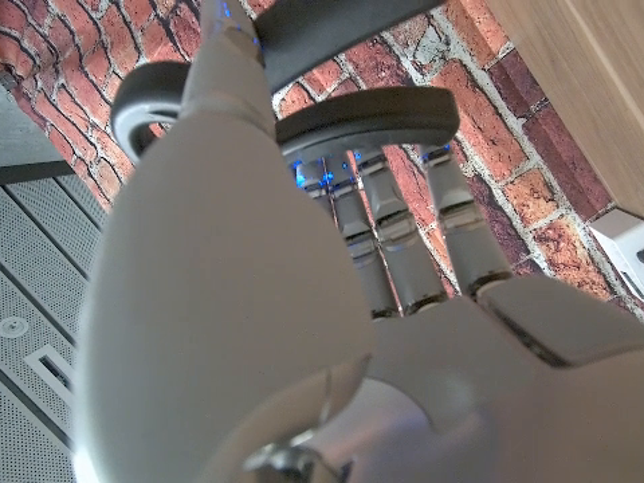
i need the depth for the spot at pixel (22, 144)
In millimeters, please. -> Measured from the camera, the spot at pixel (22, 144) is 1323 mm away.
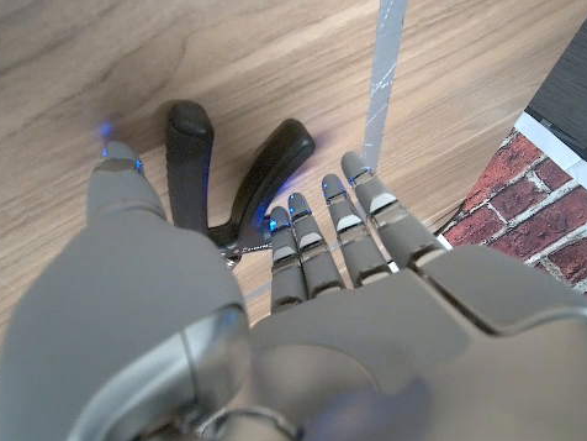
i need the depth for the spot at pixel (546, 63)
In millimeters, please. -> Measured from the camera, the spot at pixel (546, 63) is 268 mm away.
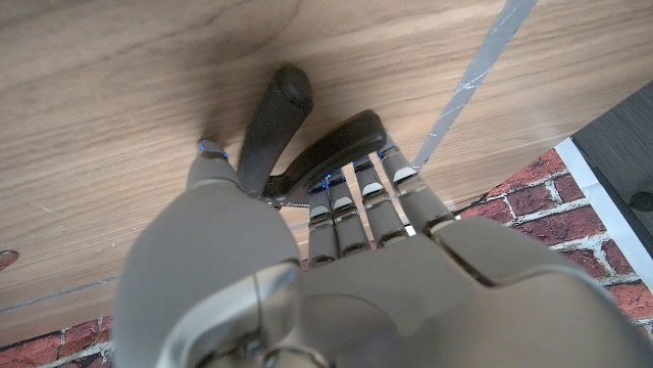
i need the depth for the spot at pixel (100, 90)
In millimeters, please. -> Measured from the camera, the spot at pixel (100, 90) is 75 mm away.
